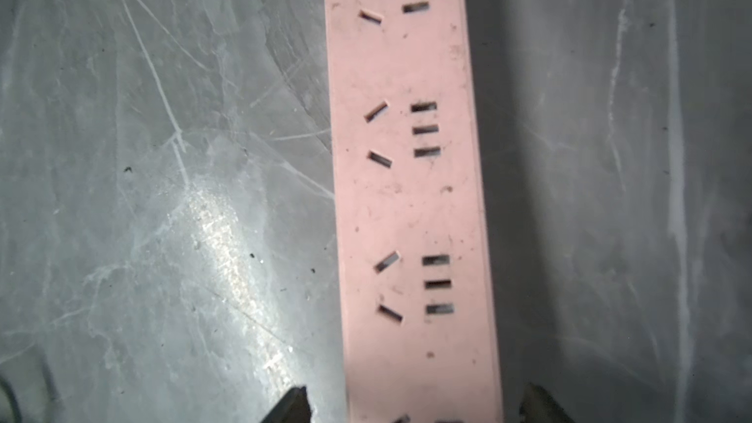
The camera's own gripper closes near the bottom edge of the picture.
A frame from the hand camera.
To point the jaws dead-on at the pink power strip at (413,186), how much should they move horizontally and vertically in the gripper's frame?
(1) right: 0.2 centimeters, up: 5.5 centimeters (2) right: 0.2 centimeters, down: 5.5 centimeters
(1)

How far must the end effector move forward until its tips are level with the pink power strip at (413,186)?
2.1 centimeters

